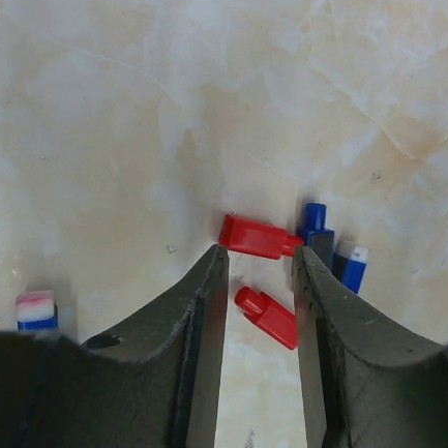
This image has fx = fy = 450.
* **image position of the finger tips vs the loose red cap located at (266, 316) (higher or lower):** higher
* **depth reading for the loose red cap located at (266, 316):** 18.2 cm
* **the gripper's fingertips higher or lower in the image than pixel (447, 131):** lower
